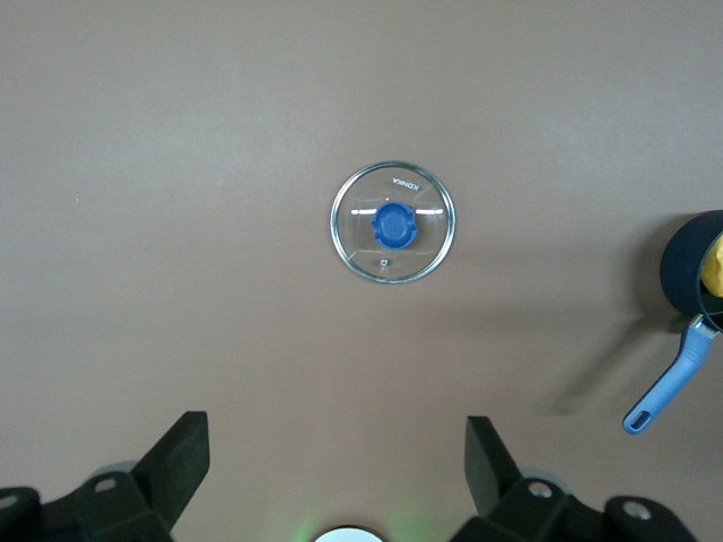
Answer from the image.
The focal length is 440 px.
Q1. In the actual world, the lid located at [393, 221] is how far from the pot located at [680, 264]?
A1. 38.7 cm.

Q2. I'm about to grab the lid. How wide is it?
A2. 17.2 cm.

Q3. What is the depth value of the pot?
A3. 57.6 cm.

